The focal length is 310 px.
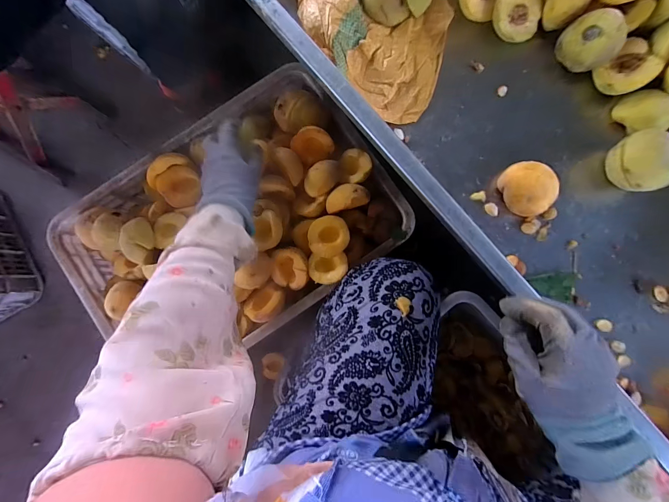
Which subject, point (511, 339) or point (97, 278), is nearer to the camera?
point (511, 339)

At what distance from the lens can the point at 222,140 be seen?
1.392 feet

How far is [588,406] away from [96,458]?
32.8 centimetres

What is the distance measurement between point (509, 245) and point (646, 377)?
22.4 centimetres

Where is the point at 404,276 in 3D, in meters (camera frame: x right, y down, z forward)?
(0.094, 0.034, 0.408)

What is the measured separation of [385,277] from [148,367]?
284 millimetres

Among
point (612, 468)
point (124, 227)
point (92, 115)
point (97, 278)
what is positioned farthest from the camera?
point (92, 115)

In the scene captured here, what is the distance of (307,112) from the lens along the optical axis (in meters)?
0.50

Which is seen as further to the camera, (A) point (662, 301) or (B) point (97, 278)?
(B) point (97, 278)

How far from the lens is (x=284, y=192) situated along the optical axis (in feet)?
1.65

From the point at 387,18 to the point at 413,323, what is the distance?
386 millimetres

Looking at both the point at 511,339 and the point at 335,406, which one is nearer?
the point at 511,339

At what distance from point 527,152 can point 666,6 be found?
0.731 feet

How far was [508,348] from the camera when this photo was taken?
10.83 inches

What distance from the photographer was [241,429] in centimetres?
24.5

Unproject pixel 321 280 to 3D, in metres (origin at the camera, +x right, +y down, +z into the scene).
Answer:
(-0.020, 0.046, 0.477)

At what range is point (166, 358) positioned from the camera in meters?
0.25

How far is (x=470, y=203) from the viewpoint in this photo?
0.37 m

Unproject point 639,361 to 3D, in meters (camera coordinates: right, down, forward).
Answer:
(0.360, 0.130, 0.356)

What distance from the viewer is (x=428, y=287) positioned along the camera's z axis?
1.337 feet

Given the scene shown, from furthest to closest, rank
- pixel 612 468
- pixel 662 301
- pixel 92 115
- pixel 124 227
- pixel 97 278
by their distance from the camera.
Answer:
pixel 92 115 > pixel 97 278 > pixel 124 227 > pixel 662 301 > pixel 612 468

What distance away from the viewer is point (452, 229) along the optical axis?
0.32 meters

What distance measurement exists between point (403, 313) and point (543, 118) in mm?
308
